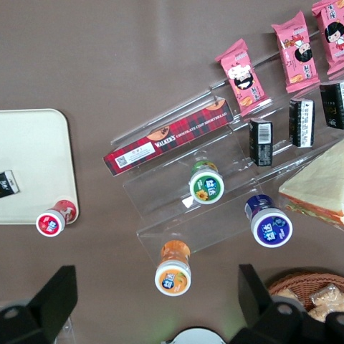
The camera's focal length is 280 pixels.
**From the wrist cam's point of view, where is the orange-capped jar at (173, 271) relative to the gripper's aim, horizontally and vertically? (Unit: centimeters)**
Right: 0.2 cm / down: 12.9 cm.

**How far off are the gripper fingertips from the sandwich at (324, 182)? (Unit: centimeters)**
Around 32.3 cm.

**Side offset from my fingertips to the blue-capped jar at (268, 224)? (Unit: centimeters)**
Right: 13.6 cm.

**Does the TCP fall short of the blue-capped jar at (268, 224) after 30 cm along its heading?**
No.

